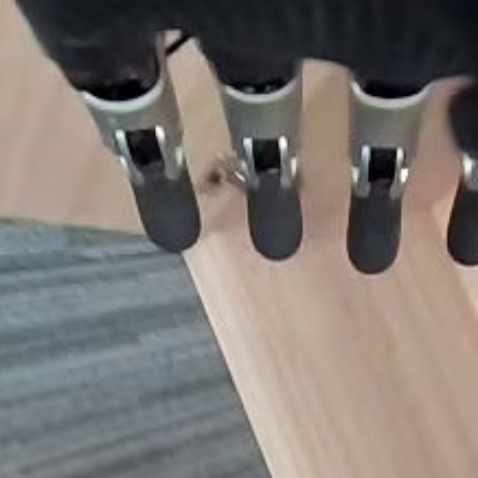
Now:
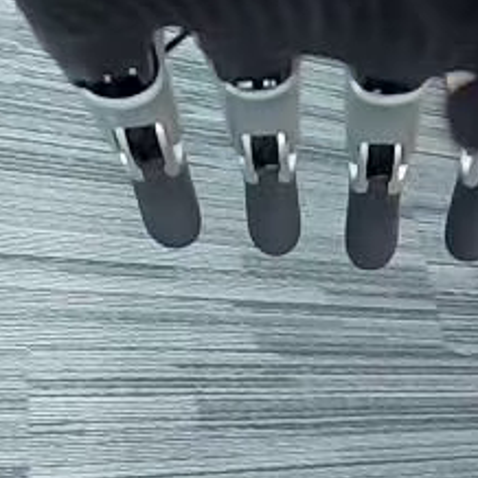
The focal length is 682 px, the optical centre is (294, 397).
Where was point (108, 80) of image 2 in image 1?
on the gripper
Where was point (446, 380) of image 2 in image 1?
[78, 288]
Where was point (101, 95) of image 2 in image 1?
on the gripper
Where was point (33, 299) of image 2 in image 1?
out of view
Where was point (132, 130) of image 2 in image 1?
on the gripper
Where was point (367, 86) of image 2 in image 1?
on the gripper
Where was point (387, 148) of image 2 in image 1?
on the gripper
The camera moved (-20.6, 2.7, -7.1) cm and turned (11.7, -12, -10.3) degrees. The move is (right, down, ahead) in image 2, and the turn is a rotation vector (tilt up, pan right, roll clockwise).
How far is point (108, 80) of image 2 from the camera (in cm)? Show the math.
Match in image 1: it moves with the camera, so can't triangulate
Depth: about 11.0 cm
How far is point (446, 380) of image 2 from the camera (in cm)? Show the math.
Match in image 1: (78, 288)
Lens distortion: small
Corrected for the turn = (78, 288) rotated by (-11.7, 12, 10.3) degrees = (239, 407)
Disparity in x = 239 - 446 = -207 px
Pixels from centre = 239 - 294 = -55 px
Depth = (focal length * move right - pixels from centre * move ahead) / disparity = (682 * (-20.6) - (-55) * (-7.1)) / (-207) = (-14049.2 - 390.5) / (-207) = -14439.7 / (-207) = 69.8 cm
